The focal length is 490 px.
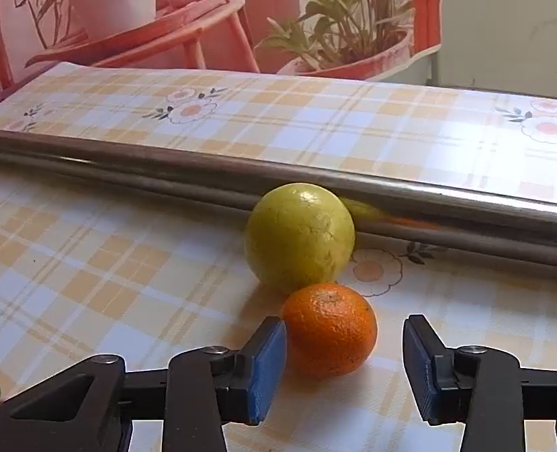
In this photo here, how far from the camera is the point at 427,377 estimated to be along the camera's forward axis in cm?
9.6

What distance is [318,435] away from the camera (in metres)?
0.170

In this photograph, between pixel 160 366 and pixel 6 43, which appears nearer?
pixel 160 366

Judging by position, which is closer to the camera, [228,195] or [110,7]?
[228,195]

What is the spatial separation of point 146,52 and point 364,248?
63.5 cm

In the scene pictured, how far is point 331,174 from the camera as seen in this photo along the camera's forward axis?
0.237m

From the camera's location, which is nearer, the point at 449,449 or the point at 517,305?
the point at 449,449

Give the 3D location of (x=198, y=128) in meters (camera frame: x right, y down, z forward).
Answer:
(-0.060, -0.071, 0.365)

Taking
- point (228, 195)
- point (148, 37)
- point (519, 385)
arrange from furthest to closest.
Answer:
point (148, 37) > point (228, 195) > point (519, 385)

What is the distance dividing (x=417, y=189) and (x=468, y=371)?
13.5 centimetres

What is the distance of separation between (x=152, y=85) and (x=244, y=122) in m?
0.149

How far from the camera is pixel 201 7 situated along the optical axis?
0.761 metres

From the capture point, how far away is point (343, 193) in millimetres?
231

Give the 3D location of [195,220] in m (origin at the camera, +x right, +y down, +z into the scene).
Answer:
(-0.047, -0.003, 0.279)

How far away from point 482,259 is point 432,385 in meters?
0.136

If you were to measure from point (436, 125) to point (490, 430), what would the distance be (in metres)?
0.272

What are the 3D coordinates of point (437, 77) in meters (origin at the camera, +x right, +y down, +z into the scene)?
(0.395, -0.375, 1.180)

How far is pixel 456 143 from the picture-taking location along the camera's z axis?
28.9 cm

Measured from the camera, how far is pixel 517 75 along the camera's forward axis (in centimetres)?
116.6

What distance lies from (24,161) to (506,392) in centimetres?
38.1

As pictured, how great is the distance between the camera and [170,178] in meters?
0.282

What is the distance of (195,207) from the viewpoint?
0.942 feet

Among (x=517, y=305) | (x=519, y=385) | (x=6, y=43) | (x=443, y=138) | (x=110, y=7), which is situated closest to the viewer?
(x=519, y=385)
